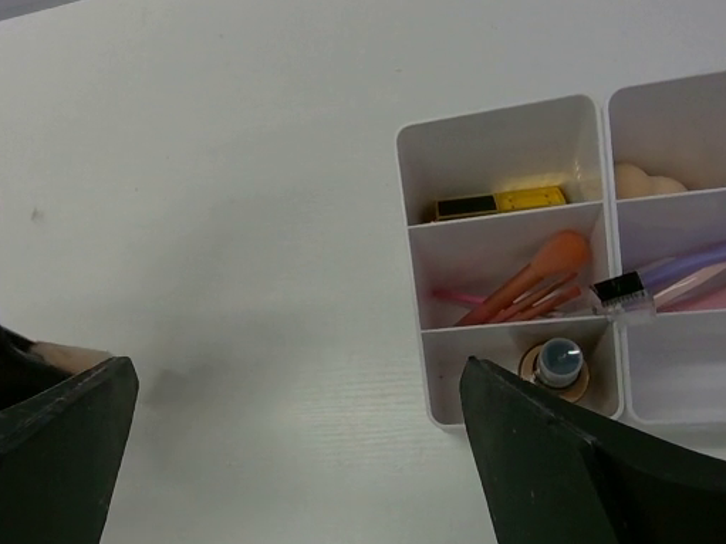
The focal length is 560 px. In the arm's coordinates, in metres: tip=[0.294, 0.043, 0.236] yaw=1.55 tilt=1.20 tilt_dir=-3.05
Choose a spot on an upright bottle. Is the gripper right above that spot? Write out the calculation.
Upright bottle: pixel (556, 364)
Spot straight below the gripper: (408, 431)
Error right in the image ≈ 0.082 m
Error up in the image ≈ 0.021 m
Image right, in the arm's axes = (cos(yaw), sin(yaw)) = (cos(1.55), sin(1.55)) = (0.021, 1.000)
Image up, in the arm's axes = (-sin(yaw), cos(yaw)) = (-1.000, 0.021)
Move = error right × image right + error up × image up = 0.082 × (0.021, 1.000) + 0.021 × (-1.000, 0.021) = (-0.019, 0.082) m
New position = tip + move = (0.294, 0.043) + (-0.019, 0.082) = (0.275, 0.125) m
Distance to move = √((-0.019)² + 0.082²) = 0.084 m
Lined up (within 0.02 m)? 0.084 ≥ 0.02, so no
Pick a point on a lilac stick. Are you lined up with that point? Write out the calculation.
Lilac stick: pixel (684, 266)
Spot straight below the gripper: (408, 431)
Error right in the image ≈ 0.161 m
Error up in the image ≈ 0.080 m
Image right, in the arm's axes = (cos(yaw), sin(yaw)) = (cos(1.55), sin(1.55)) = (0.021, 1.000)
Image up, in the arm's axes = (-sin(yaw), cos(yaw)) = (-1.000, 0.021)
Move = error right × image right + error up × image up = 0.161 × (0.021, 1.000) + 0.080 × (-1.000, 0.021) = (-0.077, 0.163) m
New position = tip + move = (0.294, 0.043) + (-0.077, 0.163) = (0.217, 0.206) m
Distance to move = √((-0.077)² + 0.163²) = 0.180 m
Lined up (within 0.02 m)? 0.180 ≥ 0.02, so no
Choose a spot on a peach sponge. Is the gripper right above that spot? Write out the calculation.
Peach sponge: pixel (648, 181)
Spot straight below the gripper: (408, 431)
Error right in the image ≈ 0.145 m
Error up in the image ≈ 0.120 m
Image right, in the arm's axes = (cos(yaw), sin(yaw)) = (cos(1.55), sin(1.55)) = (0.021, 1.000)
Image up, in the arm's axes = (-sin(yaw), cos(yaw)) = (-1.000, 0.021)
Move = error right × image right + error up × image up = 0.145 × (0.021, 1.000) + 0.120 × (-1.000, 0.021) = (-0.117, 0.148) m
New position = tip + move = (0.294, 0.043) + (-0.117, 0.148) = (0.177, 0.191) m
Distance to move = √((-0.117)² + 0.148²) = 0.189 m
Lined up (within 0.02 m)? 0.189 ≥ 0.02, so no
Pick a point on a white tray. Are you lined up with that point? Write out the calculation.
White tray: pixel (605, 148)
Spot straight below the gripper: (408, 431)
Error right in the image ≈ 0.114 m
Error up in the image ≈ 0.114 m
Image right, in the arm's axes = (cos(yaw), sin(yaw)) = (cos(1.55), sin(1.55)) = (0.021, 1.000)
Image up, in the arm's axes = (-sin(yaw), cos(yaw)) = (-1.000, 0.021)
Move = error right × image right + error up × image up = 0.114 × (0.021, 1.000) + 0.114 × (-1.000, 0.021) = (-0.112, 0.116) m
New position = tip + move = (0.294, 0.043) + (-0.112, 0.116) = (0.182, 0.159) m
Distance to move = √((-0.112)² + 0.116²) = 0.161 m
Lined up (within 0.02 m)? 0.161 ≥ 0.02, so no
